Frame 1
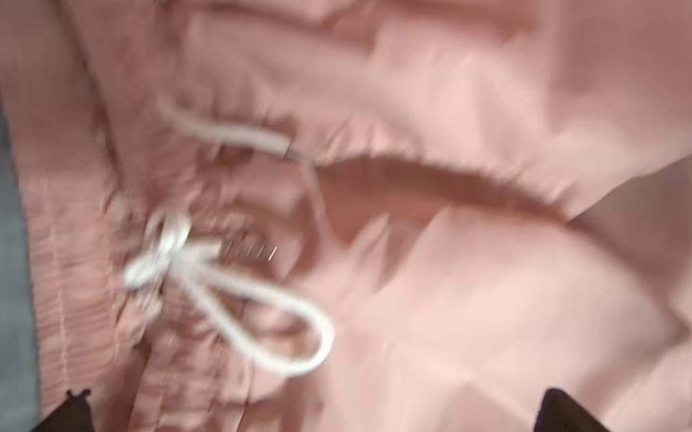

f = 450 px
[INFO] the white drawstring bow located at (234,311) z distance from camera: 183 mm
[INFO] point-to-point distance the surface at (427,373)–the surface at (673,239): 245 mm
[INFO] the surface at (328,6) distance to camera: 216 mm
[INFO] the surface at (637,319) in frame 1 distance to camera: 266 mm
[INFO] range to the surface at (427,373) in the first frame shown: 224 mm
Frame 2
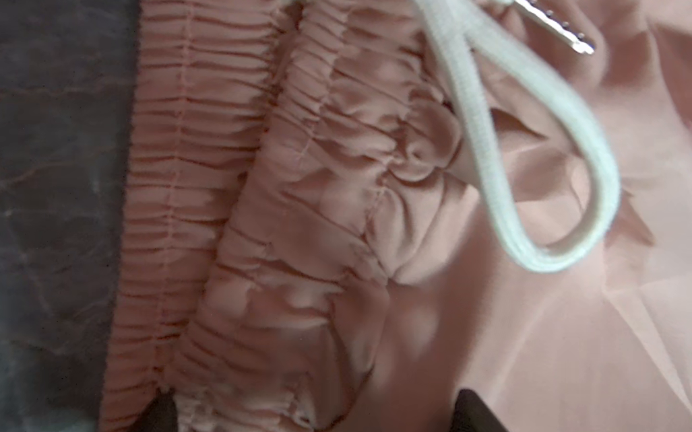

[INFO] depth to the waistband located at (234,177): 102 mm
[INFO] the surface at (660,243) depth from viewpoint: 143 mm
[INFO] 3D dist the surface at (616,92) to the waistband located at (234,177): 87 mm
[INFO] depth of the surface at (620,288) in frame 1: 255 mm
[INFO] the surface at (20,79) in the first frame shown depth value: 166 mm
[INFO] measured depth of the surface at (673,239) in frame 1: 354 mm
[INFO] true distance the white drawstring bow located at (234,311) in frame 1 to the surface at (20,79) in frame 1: 120 mm
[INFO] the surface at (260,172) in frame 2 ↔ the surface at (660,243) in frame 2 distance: 121 mm
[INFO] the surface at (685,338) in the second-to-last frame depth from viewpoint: 285 mm
